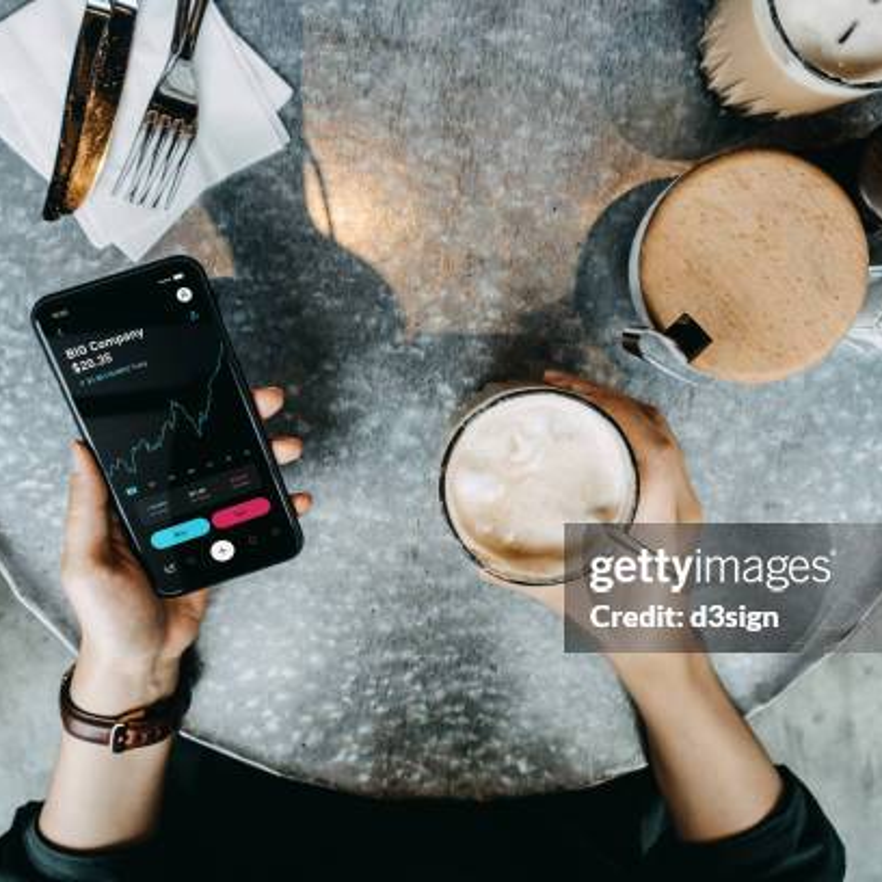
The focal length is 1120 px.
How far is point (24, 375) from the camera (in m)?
0.56
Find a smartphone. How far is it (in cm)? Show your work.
Position in the image: (171, 422)
Endpoints: (102, 279), (241, 573)
Apparent size = sqrt((241 - 102)^2 + (573 - 279)^2) = 325 px
True size ≈ 15.3 cm
Depth = focal length * true size / apparent size = 1120 * 15.3 / 325 = 52.7 cm
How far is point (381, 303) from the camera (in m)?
0.56
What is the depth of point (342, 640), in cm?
58.5
